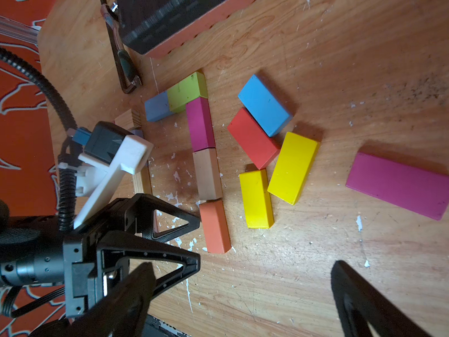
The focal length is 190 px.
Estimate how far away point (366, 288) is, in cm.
7.4
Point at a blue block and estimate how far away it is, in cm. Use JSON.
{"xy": [268, 113], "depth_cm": 19.1}
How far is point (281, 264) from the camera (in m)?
0.21
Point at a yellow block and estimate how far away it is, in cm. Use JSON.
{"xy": [300, 148], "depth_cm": 17.4}
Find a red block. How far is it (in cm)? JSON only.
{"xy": [261, 148], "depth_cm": 19.7}
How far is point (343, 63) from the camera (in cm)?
16.6
